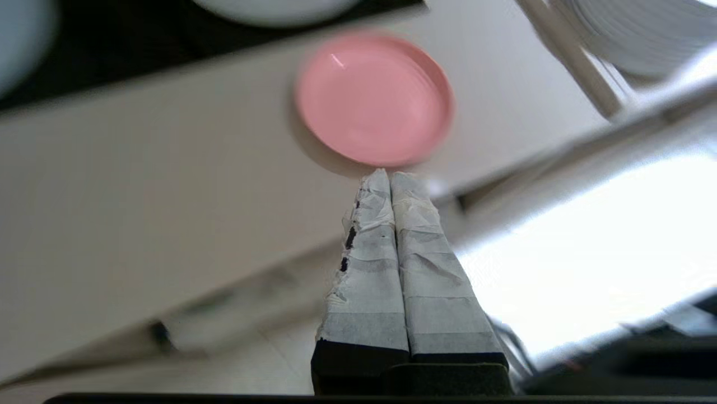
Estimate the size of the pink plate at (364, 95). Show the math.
Physical span ≈ 19.6 cm
Opposite edges: (300, 76), (450, 121)
Span in the image = √((450 - 300)² + (121 - 76)²) = 157 px
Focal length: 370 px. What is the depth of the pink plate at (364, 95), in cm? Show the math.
Distance = focal length · physical span / span in the image = 370 · 19.6 / 157 = 46.2 cm
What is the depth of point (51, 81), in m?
0.415
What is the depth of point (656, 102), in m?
0.564
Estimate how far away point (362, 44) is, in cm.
48.8
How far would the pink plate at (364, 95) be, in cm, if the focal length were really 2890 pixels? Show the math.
Distance = focal length · physical span / span in the image = 2890 · 19.6 / 157 = 360.8 cm
